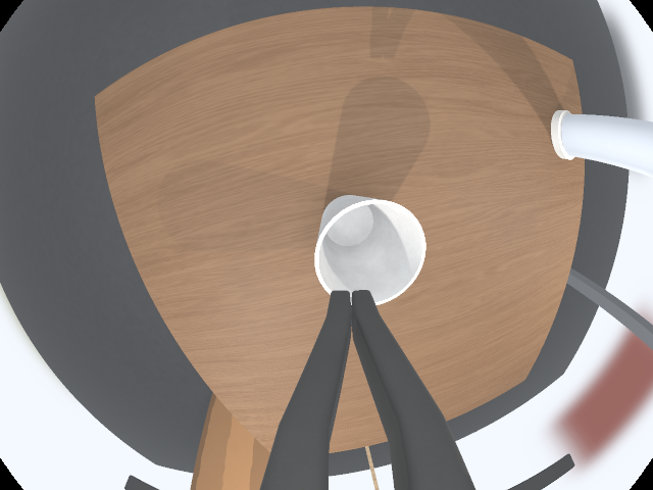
How far does the camera sit from the cup @ (368, 247), in cm?
26.7
Between the spot at (173, 138) and the cup @ (368, 247), what's the distance, in cm?
25.8
How far is the spot at (313, 225) from where the picture was taken, in cm?
27.5
Which is farther out, the spot at (143, 214) or the spot at (387, 431)?
spot at (143, 214)
what depth is the spot at (194, 79) at
Answer in cm.
19.8
How far away does the spot at (219, 60) sit from the point where this was shot, in cm?
19.5
At what distance from the camera does the spot at (516, 69) appear, in cm?
21.5
